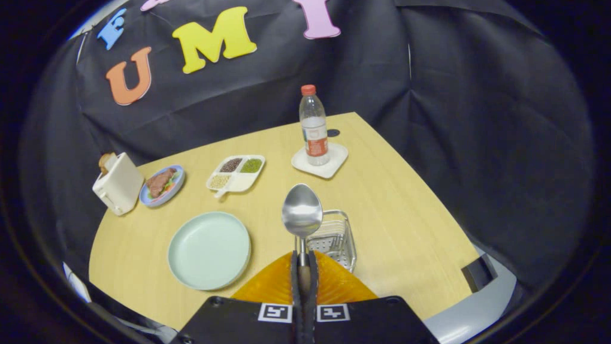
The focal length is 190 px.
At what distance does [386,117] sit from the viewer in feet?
3.04

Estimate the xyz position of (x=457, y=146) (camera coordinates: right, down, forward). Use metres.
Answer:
(0.704, -0.132, 0.678)

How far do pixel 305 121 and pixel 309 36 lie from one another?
0.61 meters

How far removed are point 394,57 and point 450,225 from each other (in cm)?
88.7

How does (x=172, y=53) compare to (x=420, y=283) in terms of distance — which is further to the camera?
(x=172, y=53)

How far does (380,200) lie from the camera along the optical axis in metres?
0.38

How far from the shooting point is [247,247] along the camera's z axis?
310mm

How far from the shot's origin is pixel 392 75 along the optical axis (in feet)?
2.54

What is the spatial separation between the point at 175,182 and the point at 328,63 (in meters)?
0.85

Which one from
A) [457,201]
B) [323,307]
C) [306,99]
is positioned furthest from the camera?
[457,201]

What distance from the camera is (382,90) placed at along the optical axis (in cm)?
83.3

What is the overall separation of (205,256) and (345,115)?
29.73 inches

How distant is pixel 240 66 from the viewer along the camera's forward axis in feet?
2.30

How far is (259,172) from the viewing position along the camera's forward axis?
54.7 centimetres

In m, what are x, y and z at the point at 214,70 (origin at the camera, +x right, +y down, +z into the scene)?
(-0.417, -0.522, 0.681)

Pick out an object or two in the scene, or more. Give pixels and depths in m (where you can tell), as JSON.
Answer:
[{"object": "pale green plate", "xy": [209, 249], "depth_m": 0.332}, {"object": "spoon", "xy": [302, 211]}, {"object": "wire cutlery holder", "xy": [336, 240]}]

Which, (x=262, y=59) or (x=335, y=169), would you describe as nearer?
(x=335, y=169)

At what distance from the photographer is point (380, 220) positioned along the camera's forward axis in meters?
0.34
